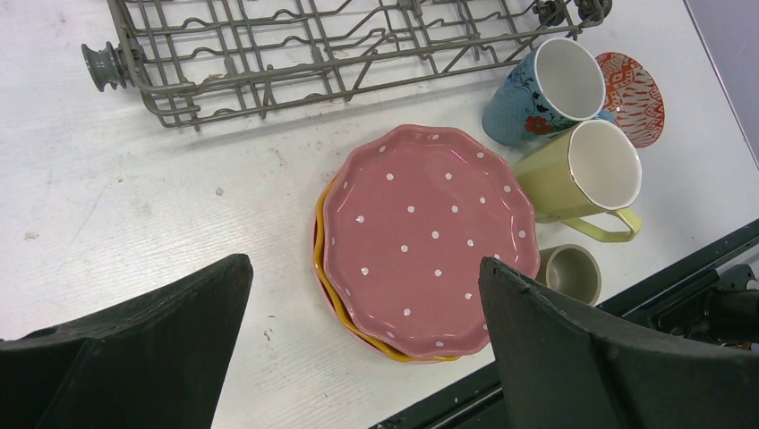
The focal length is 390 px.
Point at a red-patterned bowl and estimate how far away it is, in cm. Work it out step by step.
Position in the image: (634, 103)
Edges: (598, 55), (661, 133)
Size in the image = √((661 - 598)² + (133 - 55)²) = 100 px
Actual size ≈ 11.8 cm
Depth = focal length · actual size / size in the image = 390 · 11.8 / 100 = 46.0 cm
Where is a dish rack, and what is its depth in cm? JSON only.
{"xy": [222, 60], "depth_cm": 35.5}
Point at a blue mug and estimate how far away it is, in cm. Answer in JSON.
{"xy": [533, 98], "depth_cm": 34.4}
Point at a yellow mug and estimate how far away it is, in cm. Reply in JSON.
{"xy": [584, 164], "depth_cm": 36.1}
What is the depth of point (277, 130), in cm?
36.2
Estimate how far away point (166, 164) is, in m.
0.327
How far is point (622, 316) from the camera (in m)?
0.457
